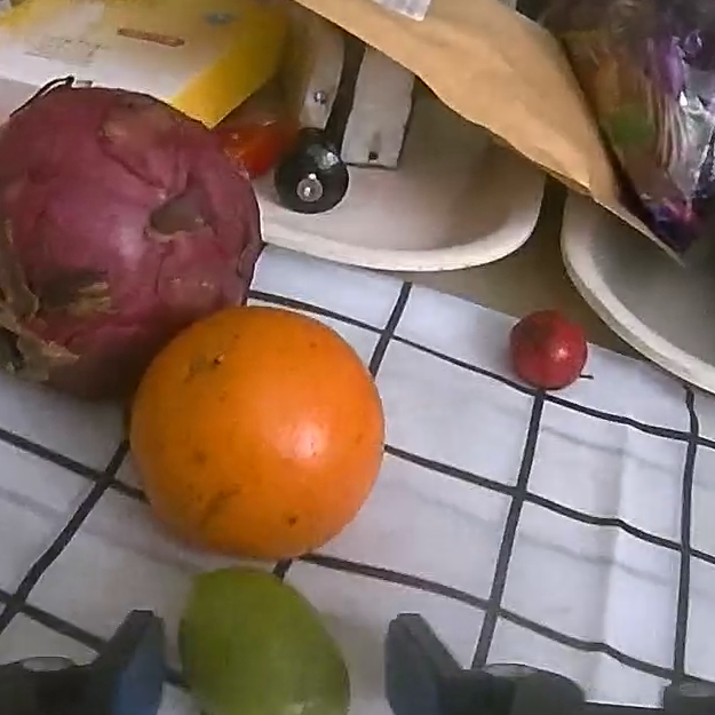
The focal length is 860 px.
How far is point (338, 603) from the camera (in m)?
0.179
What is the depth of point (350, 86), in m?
0.294
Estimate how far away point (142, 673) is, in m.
0.108
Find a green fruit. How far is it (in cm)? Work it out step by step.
Location: (264, 665)
Endpoints: (196, 698), (322, 624)
Size in pixels = √((322 - 196)² + (698 - 624)²) = 146 px
Physical size ≈ 2.7 cm
Depth = focal length · physical size / size in pixels = 860 · 2.7 / 146 = 15.9 cm
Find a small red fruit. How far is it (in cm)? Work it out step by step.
Location: (545, 344)
Endpoints: (549, 310), (549, 389)
Size in pixels = 389 - 310 = 79 px
Physical size ≈ 2.2 cm
Depth = focal length · physical size / size in pixels = 860 · 2.2 / 79 = 23.9 cm
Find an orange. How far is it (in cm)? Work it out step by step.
Location: (259, 411)
Endpoints: (131, 414), (381, 450)
Size in pixels = √((381 - 131)² + (450 - 414)²) = 253 px
Physical size ≈ 5.1 cm
Depth = focal length · physical size / size in pixels = 860 · 5.1 / 253 = 17.3 cm
